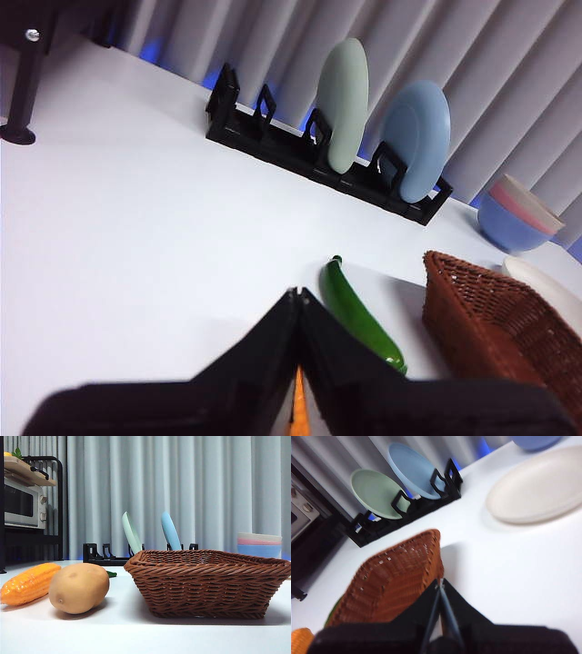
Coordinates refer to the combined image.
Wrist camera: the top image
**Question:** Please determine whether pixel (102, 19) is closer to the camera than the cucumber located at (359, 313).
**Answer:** No

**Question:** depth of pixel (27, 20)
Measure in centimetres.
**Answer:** 30.3 cm

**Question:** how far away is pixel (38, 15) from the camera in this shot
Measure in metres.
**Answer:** 0.304 m

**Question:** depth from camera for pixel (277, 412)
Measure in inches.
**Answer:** 3.5 in

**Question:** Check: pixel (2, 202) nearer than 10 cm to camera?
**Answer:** No

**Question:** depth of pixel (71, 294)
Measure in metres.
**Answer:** 0.265 m

